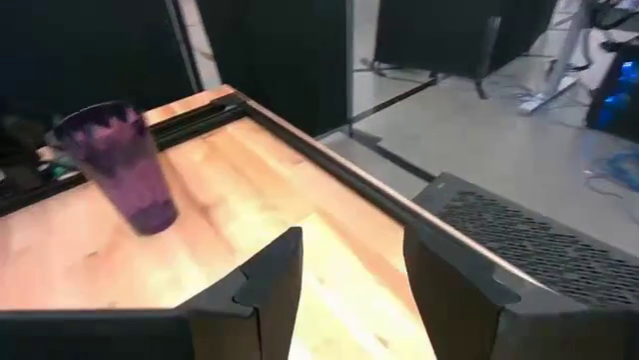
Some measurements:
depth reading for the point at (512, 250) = 0.63 metres.
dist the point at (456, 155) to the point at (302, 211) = 1.66 metres.
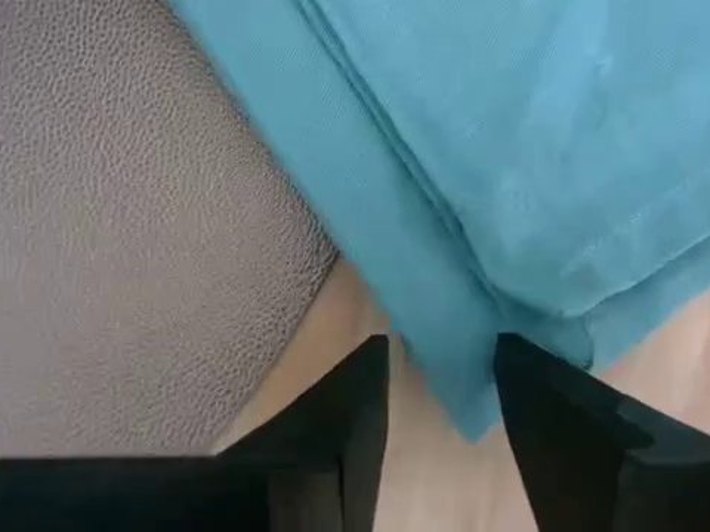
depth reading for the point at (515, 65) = 0.10 metres.
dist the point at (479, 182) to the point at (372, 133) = 0.03 metres.
